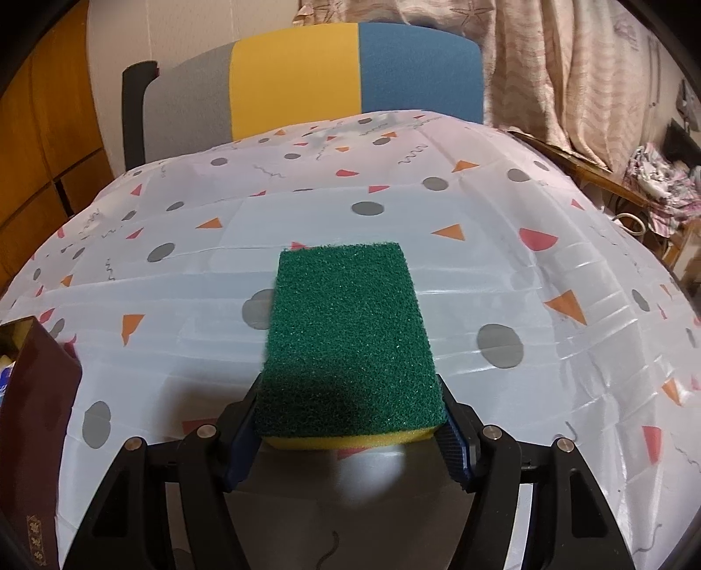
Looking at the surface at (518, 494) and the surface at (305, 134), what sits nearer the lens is the surface at (518, 494).
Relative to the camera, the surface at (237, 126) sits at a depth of 61 cm.
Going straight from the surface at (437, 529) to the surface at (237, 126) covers 89 cm.
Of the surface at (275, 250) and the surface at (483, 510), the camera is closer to the surface at (483, 510).
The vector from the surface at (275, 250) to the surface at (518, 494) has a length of 20 cm.
